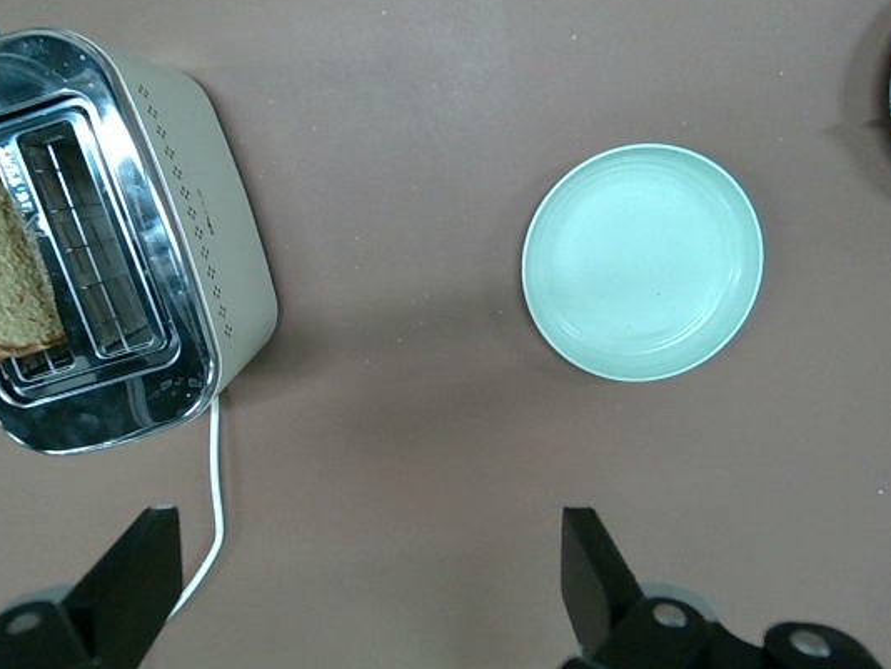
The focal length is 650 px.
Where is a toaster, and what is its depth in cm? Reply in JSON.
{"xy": [192, 236], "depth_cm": 40.0}
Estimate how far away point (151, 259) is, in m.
0.378
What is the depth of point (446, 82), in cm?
53.6
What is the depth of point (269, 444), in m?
0.592
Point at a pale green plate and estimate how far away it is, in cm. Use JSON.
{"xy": [644, 262], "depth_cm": 55.2}
